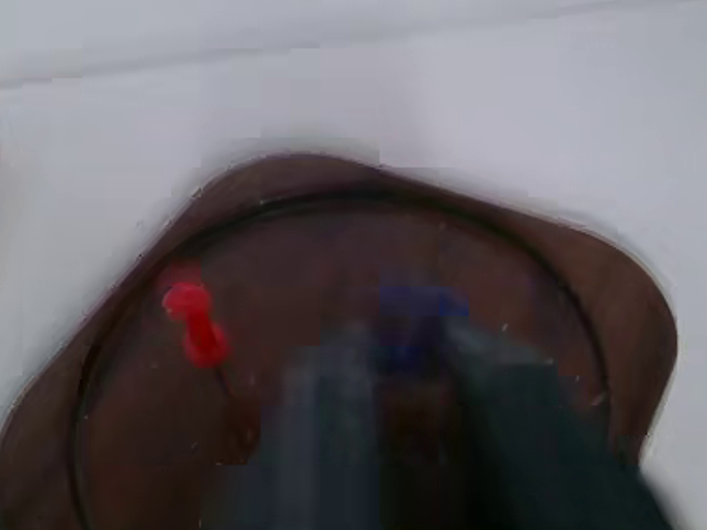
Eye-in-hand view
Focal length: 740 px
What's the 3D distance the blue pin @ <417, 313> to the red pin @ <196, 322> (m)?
~0.035 meters
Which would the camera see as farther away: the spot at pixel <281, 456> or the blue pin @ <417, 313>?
the blue pin @ <417, 313>
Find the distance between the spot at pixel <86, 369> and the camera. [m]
~0.123 meters
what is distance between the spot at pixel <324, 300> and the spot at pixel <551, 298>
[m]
~0.036 meters
